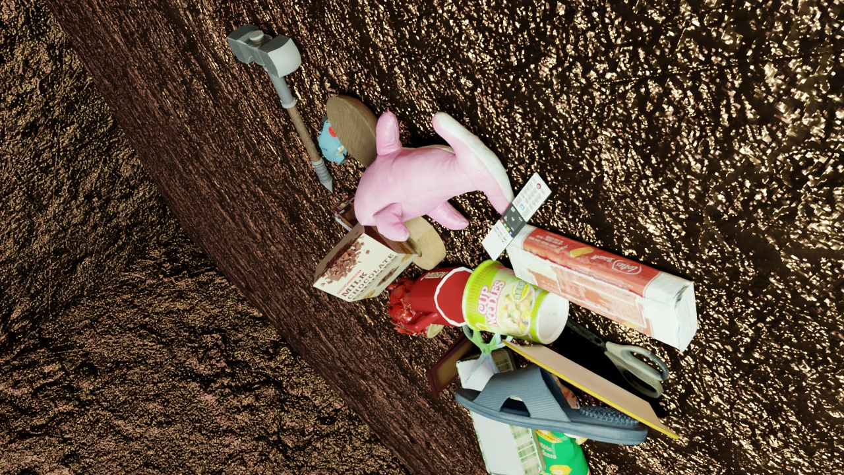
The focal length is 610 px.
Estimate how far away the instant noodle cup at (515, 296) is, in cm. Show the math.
Edge pixels: (466, 281), (561, 333)
Real size across the line of sight: about 13.8 cm
Size in pixels = sqrt((561 - 466)^2 + (333 - 281)^2) = 108 px
Depth = focal length * real size / size in pixels = 610 * 13.8 / 108 = 77.9 cm
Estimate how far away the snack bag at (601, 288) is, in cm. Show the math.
Edge pixels: (511, 241), (697, 324)
Real size across the line of sight: about 22.1 cm
Size in pixels = sqrt((697 - 511)^2 + (324 - 241)^2) = 204 px
Depth = focal length * real size / size in pixels = 610 * 22.1 / 204 = 66.1 cm
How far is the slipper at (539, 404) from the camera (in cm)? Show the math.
Edge pixels: (455, 392), (647, 429)
Real size across the line of sight: about 26.9 cm
Size in pixels = sqrt((647 - 455)^2 + (429 - 392)^2) = 196 px
Depth = focal length * real size / size in pixels = 610 * 26.9 / 196 = 83.7 cm
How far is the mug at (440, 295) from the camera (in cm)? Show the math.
Edge pixels: (443, 267), (443, 325)
Real size across the line of sight: about 8.8 cm
Size in pixels = 325 - 267 = 58 px
Depth = focal length * real size / size in pixels = 610 * 8.8 / 58 = 92.6 cm
